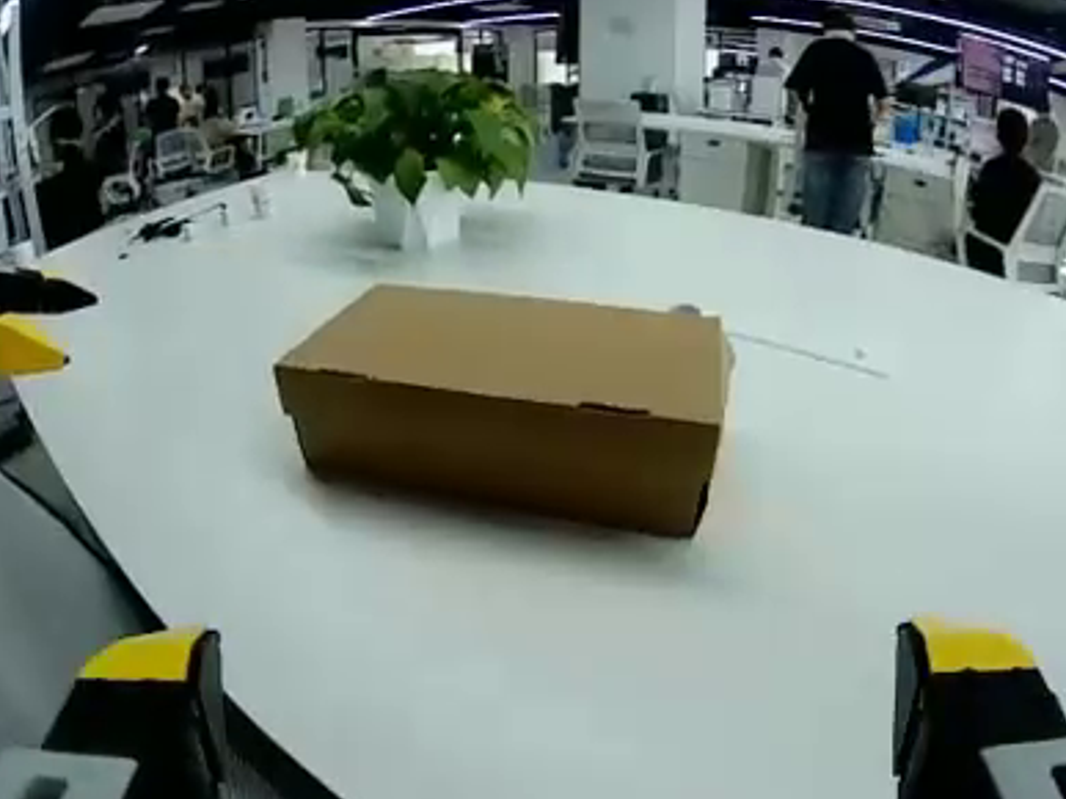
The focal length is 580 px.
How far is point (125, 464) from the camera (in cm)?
41.4
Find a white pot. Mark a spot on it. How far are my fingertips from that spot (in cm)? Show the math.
Where the fingertips would meet: at (598, 618), depth ≈ 12.8 cm
White pot: at (428, 224), depth ≈ 88.3 cm
Ahead = object depth − fingertip depth = 88.3 − 12.8 = 75.5 cm
Right of the fingertips ≈ -20.4 cm
Down from the fingertips ≈ -30.4 cm
Straight-line distance = √(ahead² + right² + down²) = √(75.5² + (-20.4)² + (-30.4)²) = 83.9 cm
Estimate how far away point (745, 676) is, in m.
0.267
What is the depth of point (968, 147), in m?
2.490
